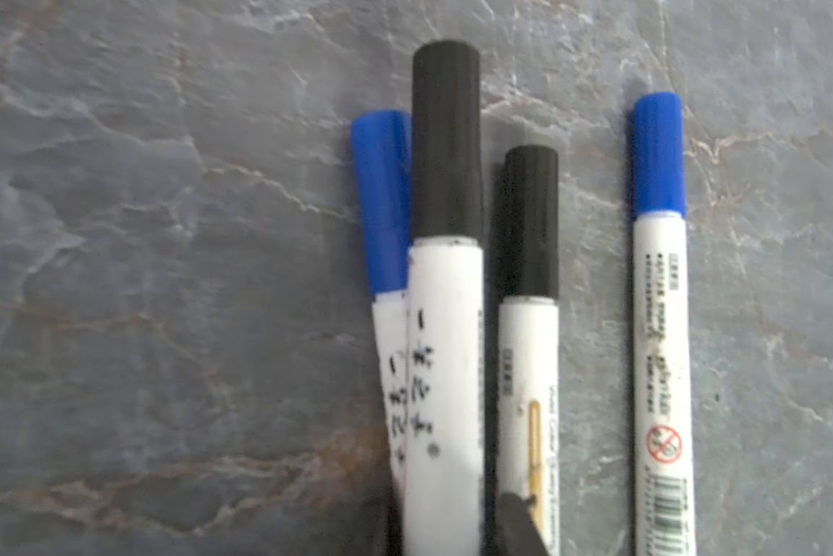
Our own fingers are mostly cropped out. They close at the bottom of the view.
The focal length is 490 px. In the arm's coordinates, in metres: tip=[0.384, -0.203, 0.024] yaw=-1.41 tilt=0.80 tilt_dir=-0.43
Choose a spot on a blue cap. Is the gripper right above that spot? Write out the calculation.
Blue cap: at (381, 132)
Going straight down, the gripper lands at: (427, 533)
Gap right in the picture ≈ -0.012 m
Gap up in the picture ≈ 0.072 m
Picture right, in the arm's axes = (cos(yaw), sin(yaw)) = (cos(-1.41), sin(-1.41)) = (0.160, -0.987)
Picture up, in the arm's axes = (-sin(yaw), cos(yaw)) = (0.987, 0.160)
Move = gap right * picture right + gap up * picture up = -0.012 * (0.160, -0.987) + 0.072 * (0.987, 0.160) = (0.069, 0.023) m
Goal = tip + move = (0.384, -0.203) + (0.069, 0.023) = (0.453, -0.180) m
Distance to move = sqrt(0.069^2 + 0.023^2) = 0.073 m
Lined up (within 0.02 m)? 0.073 >= 0.02, so no
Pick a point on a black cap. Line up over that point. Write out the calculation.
Black cap: at (448, 195)
Going straight down, the gripper lands at: (427, 533)
Gap right in the picture ≈ -0.007 m, after correcting for the viewing angle (in raw pixels, the point is right of the landing spot)
Gap up in the picture ≈ 0.057 m
Picture right, in the arm's axes = (cos(yaw), sin(yaw)) = (cos(-1.41), sin(-1.41)) = (0.160, -0.987)
Picture up, in the arm's axes = (-sin(yaw), cos(yaw)) = (0.987, 0.160)
Move = gap right * picture right + gap up * picture up = -0.007 * (0.160, -0.987) + 0.057 * (0.987, 0.160) = (0.055, 0.016) m
Goal = tip + move = (0.384, -0.203) + (0.055, 0.016) = (0.439, -0.187) m
Distance to move = sqrt(0.055^2 + 0.016^2) = 0.057 m
Already lined up (within 0.02 m)? 0.057 >= 0.02, so no
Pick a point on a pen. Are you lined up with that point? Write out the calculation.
Pen: at (666, 533)
Going straight down, the gripper lands at: (427, 533)
Gap right in the picture ≈ 0.066 m
Gap up in the picture ≈ -0.011 m
Picture right, in the arm's axes = (cos(yaw), sin(yaw)) = (cos(-1.41), sin(-1.41)) = (0.160, -0.987)
Picture up, in the arm's axes = (-sin(yaw), cos(yaw)) = (0.987, 0.160)
Move = gap right * picture right + gap up * picture up = 0.066 * (0.160, -0.987) + (-0.011) * (0.987, 0.160) = (0.000, -0.067) m
Goal = tip + move = (0.384, -0.203) + (0.000, -0.067) = (0.384, -0.270) m
Distance to move = sqrt(0.000^2 + (-0.067)^2) = 0.067 m
Lined up (within 0.02 m)? 0.067 >= 0.02, so no
